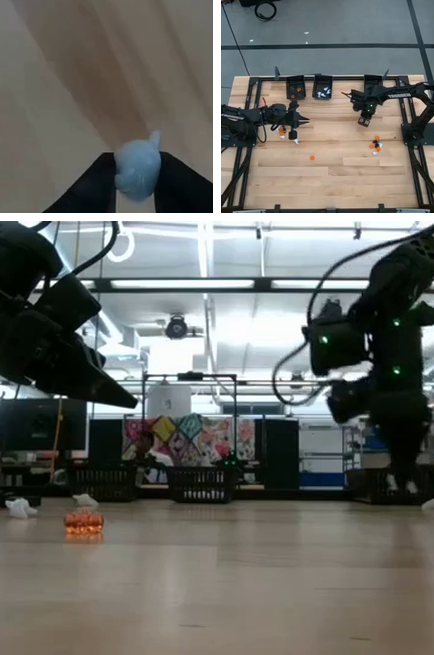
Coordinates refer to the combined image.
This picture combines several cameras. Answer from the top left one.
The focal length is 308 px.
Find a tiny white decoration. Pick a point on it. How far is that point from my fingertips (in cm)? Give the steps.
Where the fingertips would meet: at (133, 164), depth ≈ 10.9 cm
Tiny white decoration: at (137, 168), depth ≈ 8.8 cm
Forward = object depth − fingertip depth = 8.8 − 10.9 = -2.1 cm
Right of the fingertips ≈ -0.1 cm
Down from the fingertips ≈ -0.2 cm
Distance = √(forward² + right² + down²) = √((-2.1)² + (-0.1)² + (-0.2)²) = 2.1 cm
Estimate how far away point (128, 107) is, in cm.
12.7
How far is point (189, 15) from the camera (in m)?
0.115
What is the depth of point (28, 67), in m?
0.123
